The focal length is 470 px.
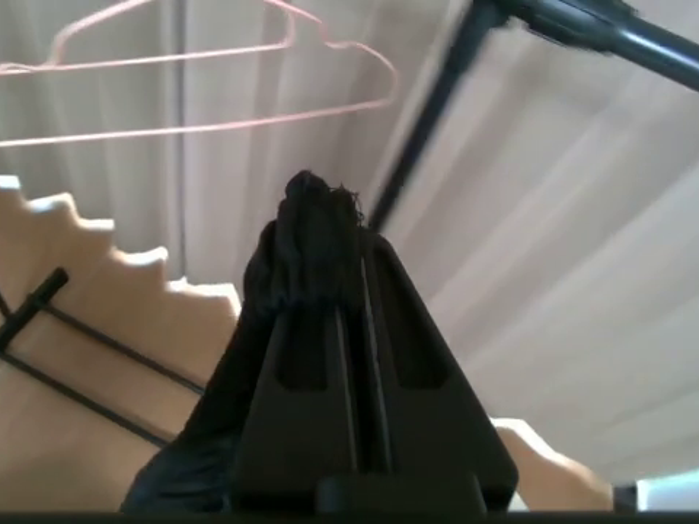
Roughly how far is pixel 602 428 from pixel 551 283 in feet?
1.761

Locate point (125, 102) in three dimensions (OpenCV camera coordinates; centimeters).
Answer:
(-47.0, -33.6, 96.0)

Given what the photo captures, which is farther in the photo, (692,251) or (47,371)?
(47,371)

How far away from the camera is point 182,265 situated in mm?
1321

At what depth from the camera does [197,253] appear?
1270 mm

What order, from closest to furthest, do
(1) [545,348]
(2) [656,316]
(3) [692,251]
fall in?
1. (3) [692,251]
2. (2) [656,316]
3. (1) [545,348]

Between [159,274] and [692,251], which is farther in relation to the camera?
[159,274]

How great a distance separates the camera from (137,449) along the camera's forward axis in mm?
1129

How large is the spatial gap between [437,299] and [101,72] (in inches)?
33.61

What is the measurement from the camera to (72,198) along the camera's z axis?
1316 mm

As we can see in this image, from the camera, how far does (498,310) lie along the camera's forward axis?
104.7 centimetres

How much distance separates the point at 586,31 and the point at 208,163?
872mm

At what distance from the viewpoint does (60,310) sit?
1261 millimetres

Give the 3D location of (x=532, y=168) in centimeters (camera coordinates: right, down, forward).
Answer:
(28.3, -14.7, 76.9)

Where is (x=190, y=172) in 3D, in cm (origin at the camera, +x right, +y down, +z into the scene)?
(-35.0, -19.7, 101.8)

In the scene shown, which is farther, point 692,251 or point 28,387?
point 28,387

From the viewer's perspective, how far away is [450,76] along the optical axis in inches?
12.22

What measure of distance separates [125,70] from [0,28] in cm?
32.1

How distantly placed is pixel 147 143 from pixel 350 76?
1.764 ft

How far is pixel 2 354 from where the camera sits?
1138 mm

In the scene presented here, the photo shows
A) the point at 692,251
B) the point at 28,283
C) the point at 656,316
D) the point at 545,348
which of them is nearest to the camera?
the point at 692,251

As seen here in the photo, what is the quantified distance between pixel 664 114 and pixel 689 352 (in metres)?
0.515

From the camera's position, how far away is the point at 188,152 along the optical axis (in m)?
0.976
